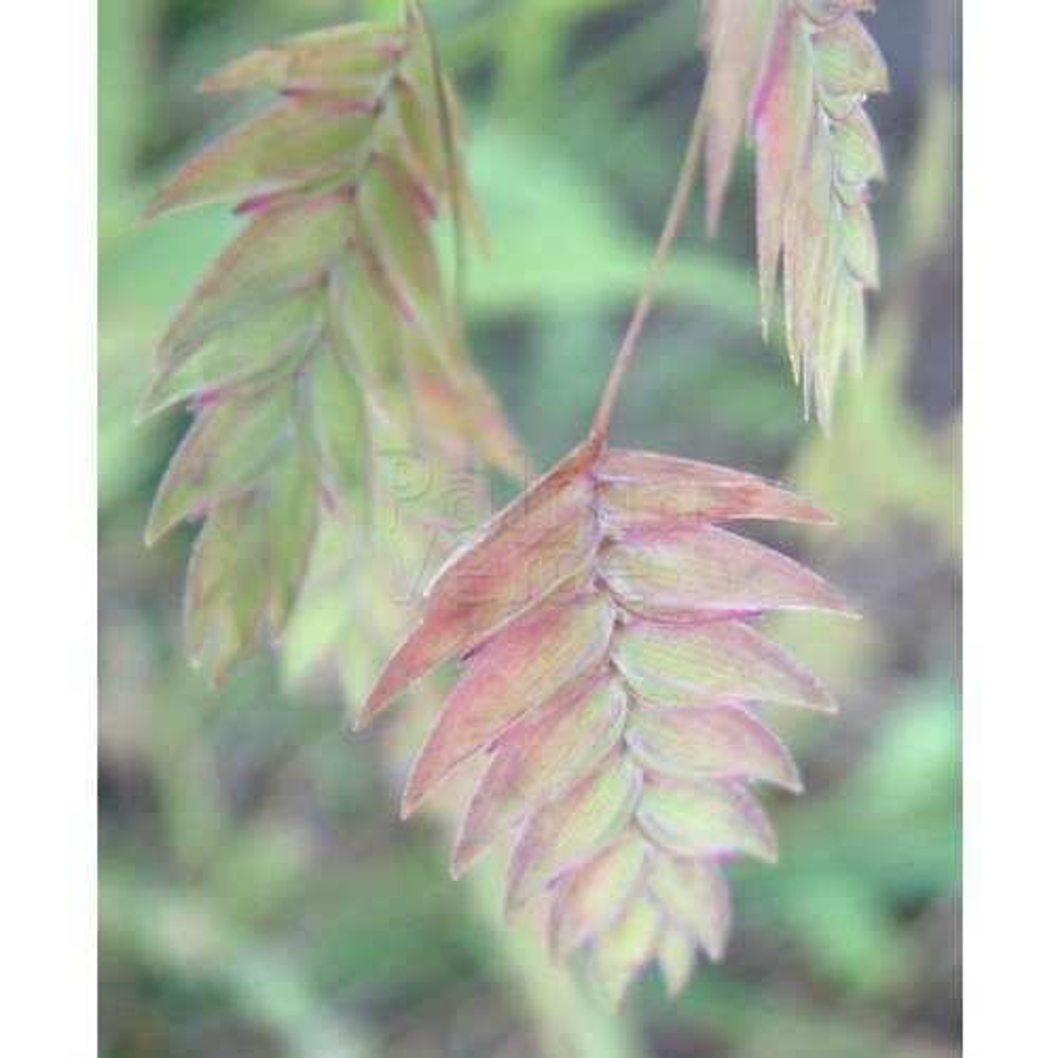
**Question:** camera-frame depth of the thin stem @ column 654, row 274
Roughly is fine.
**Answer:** It's about 0.10 meters away.

